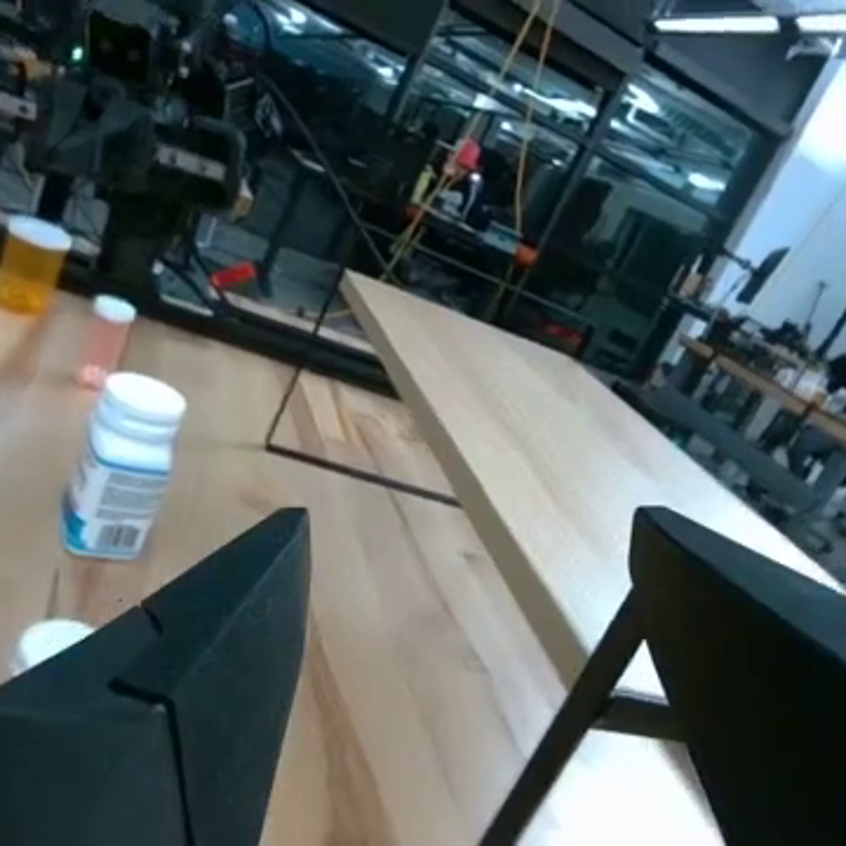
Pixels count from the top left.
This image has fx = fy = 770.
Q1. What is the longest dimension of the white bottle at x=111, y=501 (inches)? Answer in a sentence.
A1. The longest side of the white bottle at x=111, y=501 is approximately 4 inches.

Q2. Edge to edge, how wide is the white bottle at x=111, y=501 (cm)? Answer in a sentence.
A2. The real-world width of the white bottle at x=111, y=501 is close to 4 centimetres.

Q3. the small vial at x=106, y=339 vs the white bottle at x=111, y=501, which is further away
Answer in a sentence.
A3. Of the small vial at x=106, y=339 and the white bottle at x=111, y=501, the one with the larger depth is the small vial.

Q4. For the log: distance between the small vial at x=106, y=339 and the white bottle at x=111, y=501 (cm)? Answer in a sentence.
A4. The straight-line distance between the small vial at x=106, y=339 and the white bottle at x=111, y=501 is 21 centimetres.

